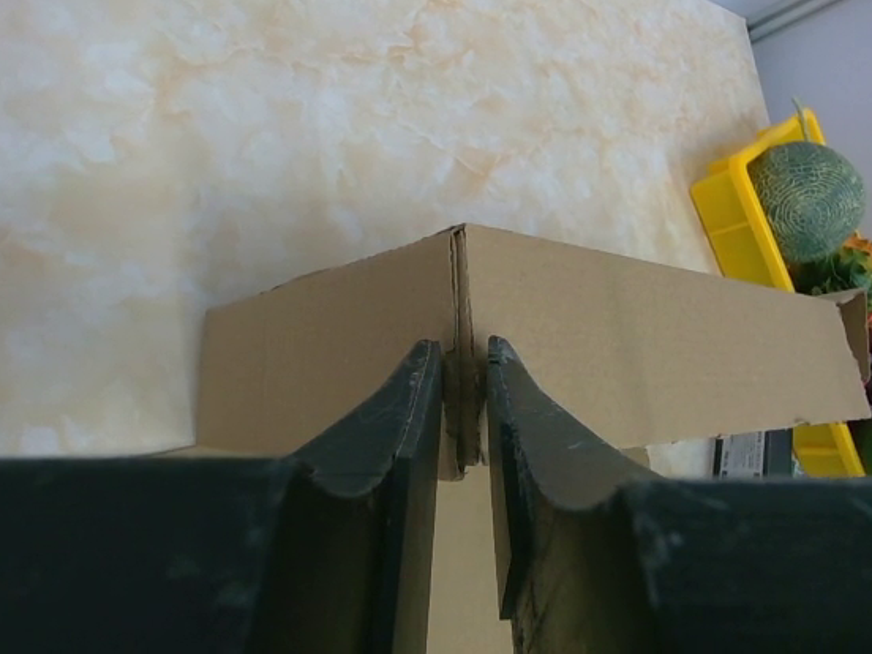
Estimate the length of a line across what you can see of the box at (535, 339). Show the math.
Physical size ≈ 29.0 cm
Opposite edges: (199, 390), (816, 298)
Size in pixels = √((816 - 199)² + (390 - 298)²) = 624 px
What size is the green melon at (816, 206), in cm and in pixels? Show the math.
Physical size ≈ 11.1 cm
Opposite edges: (791, 143), (835, 251)
Size in pixels = √((835 - 791)² + (251 - 143)²) = 117 px
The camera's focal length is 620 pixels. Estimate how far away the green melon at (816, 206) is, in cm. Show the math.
Depth = focal length × physical size / size in pixels = 620 × 11.1 / 117 = 58.8 cm
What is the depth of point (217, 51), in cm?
32.2
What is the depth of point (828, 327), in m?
0.297
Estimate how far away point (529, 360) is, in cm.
15.8
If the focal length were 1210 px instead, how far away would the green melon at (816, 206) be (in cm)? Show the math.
Depth = focal length × physical size / size in pixels = 1210 × 11.1 / 117 = 114.8 cm
